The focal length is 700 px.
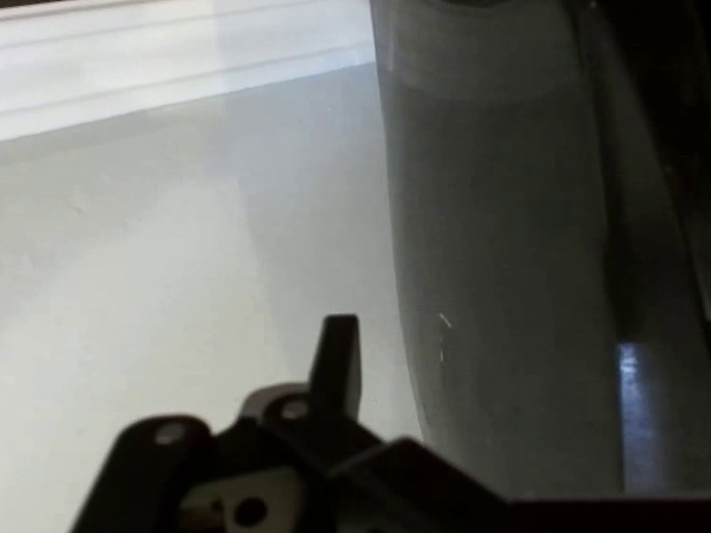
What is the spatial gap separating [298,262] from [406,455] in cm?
37.5

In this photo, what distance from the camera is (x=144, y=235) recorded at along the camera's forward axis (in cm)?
41.2

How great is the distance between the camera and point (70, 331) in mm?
403

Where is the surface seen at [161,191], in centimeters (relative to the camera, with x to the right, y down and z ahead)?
(-10.9, -4.2, 41.1)

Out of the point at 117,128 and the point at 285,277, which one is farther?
the point at 285,277

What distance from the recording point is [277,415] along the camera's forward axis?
114 millimetres

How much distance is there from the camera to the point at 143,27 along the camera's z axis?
0.381 metres

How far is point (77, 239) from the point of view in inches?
15.53

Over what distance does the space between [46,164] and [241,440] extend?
308 millimetres

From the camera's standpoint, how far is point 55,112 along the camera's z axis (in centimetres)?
36.9

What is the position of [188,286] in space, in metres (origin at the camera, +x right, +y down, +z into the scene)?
(-0.099, 0.012, 0.431)

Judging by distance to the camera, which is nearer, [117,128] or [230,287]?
[117,128]

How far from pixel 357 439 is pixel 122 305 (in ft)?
1.102

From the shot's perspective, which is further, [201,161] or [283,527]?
[201,161]

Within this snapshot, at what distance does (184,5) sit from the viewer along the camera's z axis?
1.281 ft

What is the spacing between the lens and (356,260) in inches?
19.34

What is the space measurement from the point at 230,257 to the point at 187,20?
0.138 metres

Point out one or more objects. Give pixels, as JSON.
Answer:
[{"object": "dark lid", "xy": [513, 247]}]
